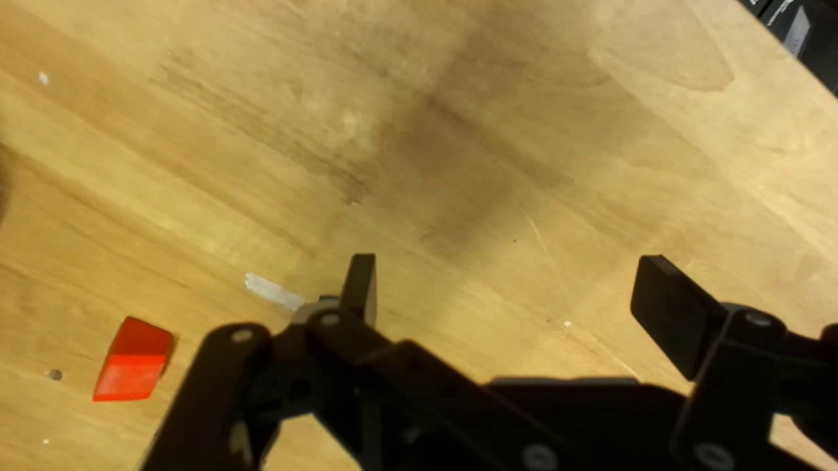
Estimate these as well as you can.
the orange block_width:
1.4 in
sensor-to-white strip at <263, 286> distance:
12.4 in
estimated 3D distance, the orange block at <141, 347> to the white strip at <263, 286>:
3.2 in
